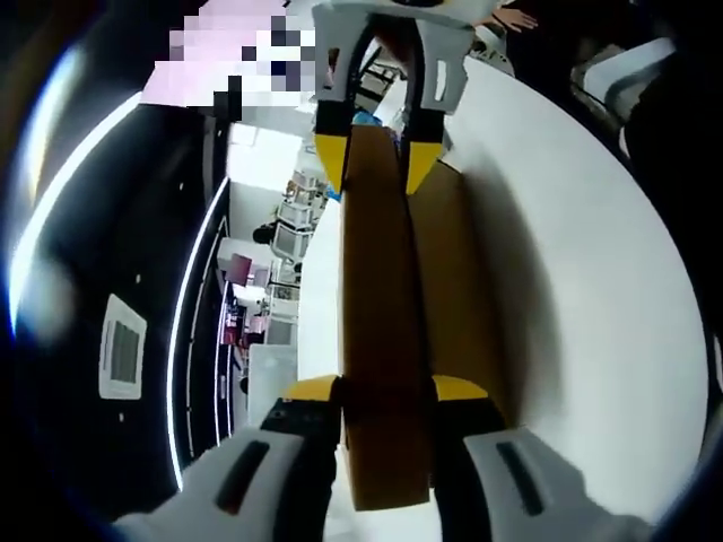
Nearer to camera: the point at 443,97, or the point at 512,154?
The point at 443,97
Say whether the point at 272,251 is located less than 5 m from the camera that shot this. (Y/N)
Y
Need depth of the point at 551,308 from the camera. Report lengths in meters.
0.143 m
